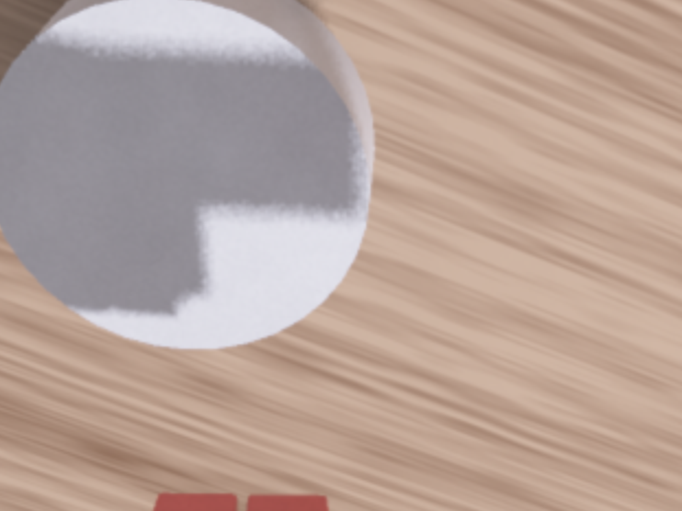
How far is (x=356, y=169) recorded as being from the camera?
0.498ft

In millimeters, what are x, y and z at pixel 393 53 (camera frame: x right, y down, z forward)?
(7, -28, 160)

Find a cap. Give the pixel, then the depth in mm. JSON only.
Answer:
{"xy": [183, 156], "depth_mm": 153}

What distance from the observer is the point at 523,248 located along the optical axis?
0.17 metres

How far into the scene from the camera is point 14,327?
7.36 inches

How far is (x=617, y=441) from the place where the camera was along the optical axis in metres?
0.19

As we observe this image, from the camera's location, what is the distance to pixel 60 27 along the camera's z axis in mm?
145

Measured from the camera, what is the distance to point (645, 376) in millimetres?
184

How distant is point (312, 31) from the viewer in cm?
15.3

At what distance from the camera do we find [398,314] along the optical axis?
18.1cm

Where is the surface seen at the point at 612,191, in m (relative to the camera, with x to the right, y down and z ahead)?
(0.039, -0.009, 0.168)
